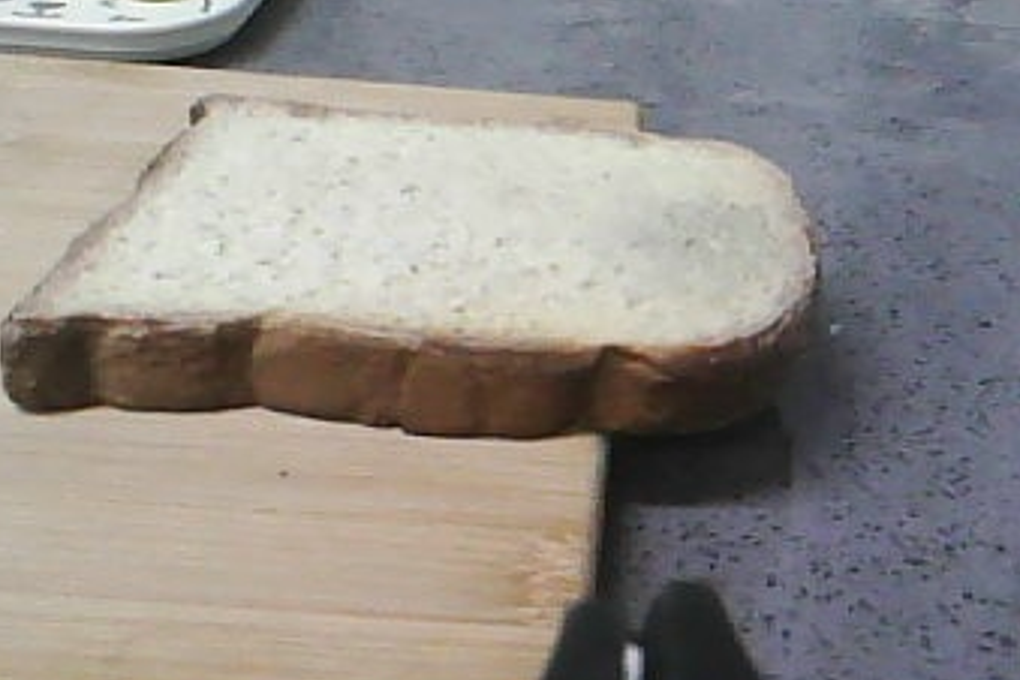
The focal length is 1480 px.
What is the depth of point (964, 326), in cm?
33.6
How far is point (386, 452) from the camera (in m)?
0.25
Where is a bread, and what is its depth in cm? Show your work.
Pixel: (528, 281)
Edge pixels: (69, 250), (814, 293)
Size in pixels = √((814 - 69)² + (293 - 250)²) = 746 px
True size ≈ 13.6 cm
Depth = focal length × true size / size in pixels = 1480 × 13.6 / 746 = 27.0 cm
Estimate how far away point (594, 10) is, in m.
0.54
